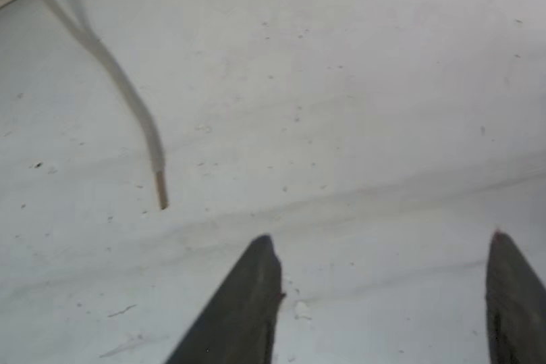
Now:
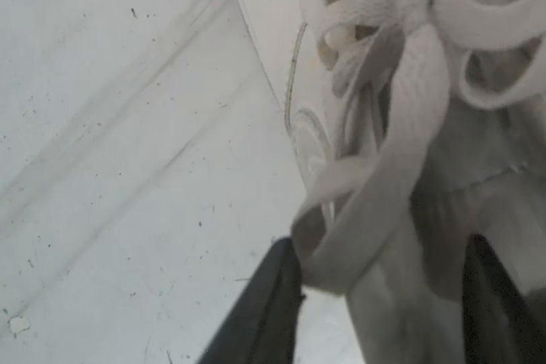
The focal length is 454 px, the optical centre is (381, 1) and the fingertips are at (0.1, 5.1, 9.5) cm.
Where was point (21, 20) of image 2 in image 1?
[399, 80]
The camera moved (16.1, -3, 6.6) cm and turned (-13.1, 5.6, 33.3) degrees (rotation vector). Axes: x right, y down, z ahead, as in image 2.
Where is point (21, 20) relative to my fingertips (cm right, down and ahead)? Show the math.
Match in image 1: (399, 80)
Lens distortion: small
Without the rotation = (399, 80) rotated by (13.1, -5.6, -33.3) degrees = (368, -29)
Disparity in x = 368 - 21 = 347 px
Pixels from centre = 368 - 381 = -13 px
Depth = (focal length * move right - pixels from centre * move ahead) / disparity = (454 * 16.1 - (-13) * 6.6) / 347 = (7309.4 - (-85.8)) / 347 = 7395.2 / 347 = 21.3 cm
Right of the camera = (x - centre x) * depth / focal length = (21 - 381) * 21.3 / 454 = -16.9 cm
Down from the camera = (y - centre y) * depth / focal length = (20 - 1) * 21.3 / 454 = 0.9 cm
From the fingertips = (right, down, depth) - fingertips = (-16.9, 0.9, 21.3) - (0.1, 5.1, 9.5) = (-17.0, -4.2, 11.8) cm
Between the fingers? no
